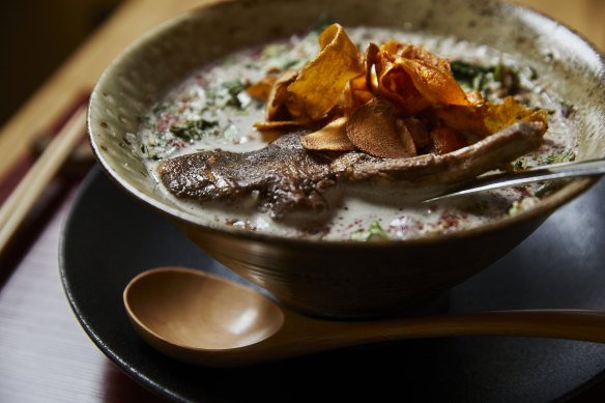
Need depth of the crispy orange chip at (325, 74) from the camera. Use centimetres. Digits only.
36.5
